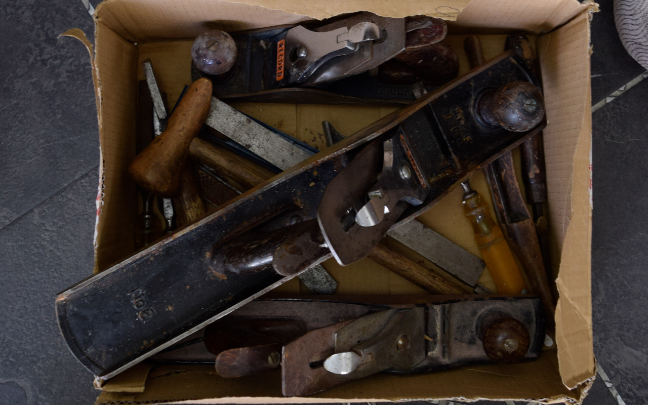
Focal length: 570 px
range to the corrugated cardboard flap at <569, 190>: 63 centimeters.
the screwdriver at <492, 243> breadth: 3 centimeters.
max dimension of the chisel at <517, 211>: 34 centimeters.
the corrugated cardboard flap at <569, 190> actual length: 37 centimeters.
